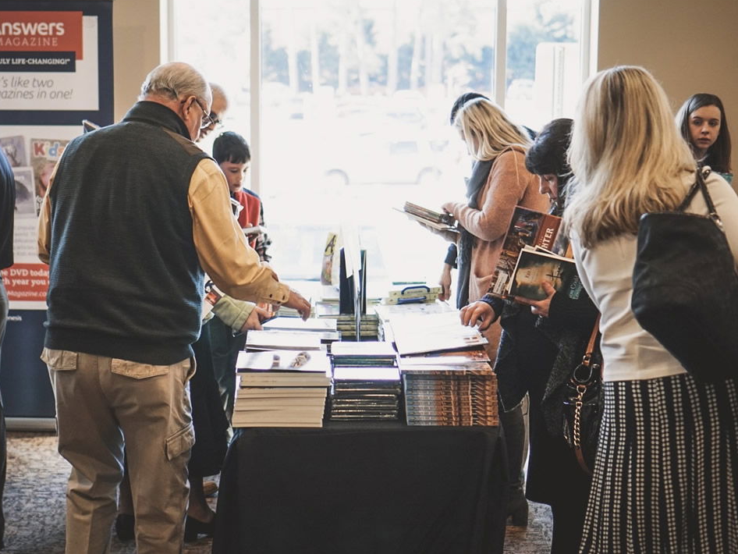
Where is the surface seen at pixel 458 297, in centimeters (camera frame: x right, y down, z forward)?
(36, 8, 322)

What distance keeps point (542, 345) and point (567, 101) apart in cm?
239

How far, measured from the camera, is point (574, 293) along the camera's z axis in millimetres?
1917

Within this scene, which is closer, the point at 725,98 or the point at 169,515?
the point at 169,515

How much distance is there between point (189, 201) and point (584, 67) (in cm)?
287

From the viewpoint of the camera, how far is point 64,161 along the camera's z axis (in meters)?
2.03

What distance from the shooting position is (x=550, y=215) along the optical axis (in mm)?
2155

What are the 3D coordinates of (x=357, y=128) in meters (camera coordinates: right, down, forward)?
(-0.06, -0.79, 4.22)

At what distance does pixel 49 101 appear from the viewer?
3694 millimetres

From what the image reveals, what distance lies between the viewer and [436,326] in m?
2.43

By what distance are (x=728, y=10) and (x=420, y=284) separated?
231 centimetres

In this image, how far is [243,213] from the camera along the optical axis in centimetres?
318

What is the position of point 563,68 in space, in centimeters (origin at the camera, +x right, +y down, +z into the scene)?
(104, -111, 421)

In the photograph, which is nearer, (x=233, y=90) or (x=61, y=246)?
(x=61, y=246)

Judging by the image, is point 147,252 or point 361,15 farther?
point 361,15

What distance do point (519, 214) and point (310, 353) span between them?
0.70m

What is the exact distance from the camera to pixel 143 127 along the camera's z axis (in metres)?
1.98

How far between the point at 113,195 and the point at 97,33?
6.71ft

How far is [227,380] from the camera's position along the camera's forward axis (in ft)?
9.28

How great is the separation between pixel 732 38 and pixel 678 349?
123 inches

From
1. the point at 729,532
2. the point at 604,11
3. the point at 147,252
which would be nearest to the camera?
the point at 729,532

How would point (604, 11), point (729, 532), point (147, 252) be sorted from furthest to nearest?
point (604, 11), point (147, 252), point (729, 532)

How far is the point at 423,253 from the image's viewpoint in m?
4.23
